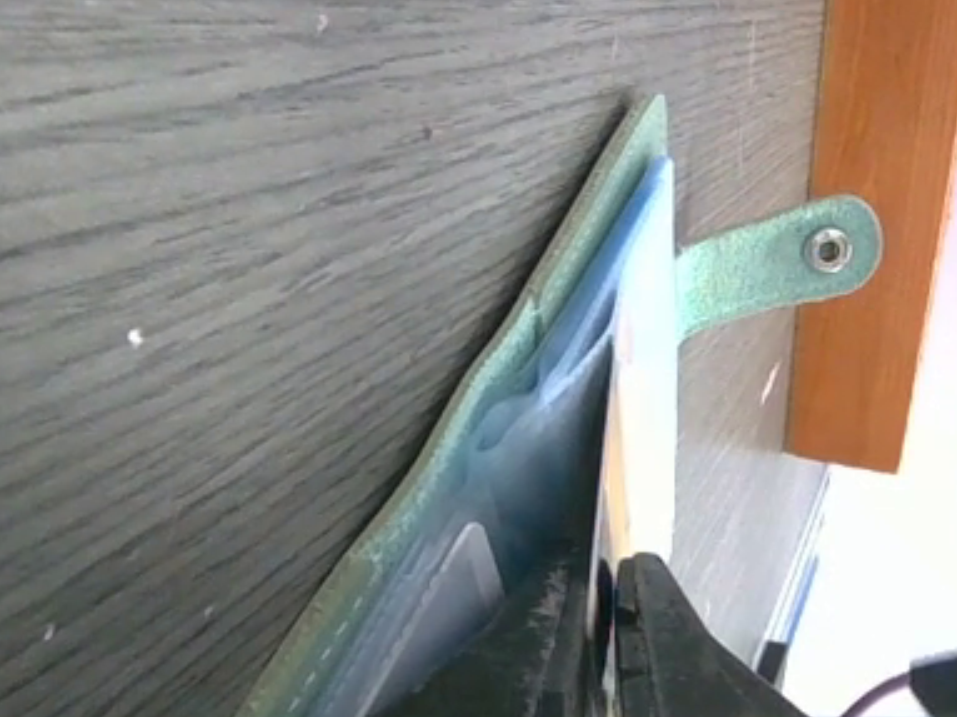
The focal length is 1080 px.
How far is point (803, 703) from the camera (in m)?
0.814
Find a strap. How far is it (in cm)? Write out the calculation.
Pixel: (760, 273)
Edges: (764, 220), (787, 306)
Apparent span = sqrt((787 - 764)**2 + (306 - 220)**2) = 89 px
Actual span ~ 1.8 cm
Distance = focal length * actual span / apparent span = 1080 * 1.8 / 89 = 21.8 cm
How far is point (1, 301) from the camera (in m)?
0.065
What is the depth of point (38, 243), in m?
0.066
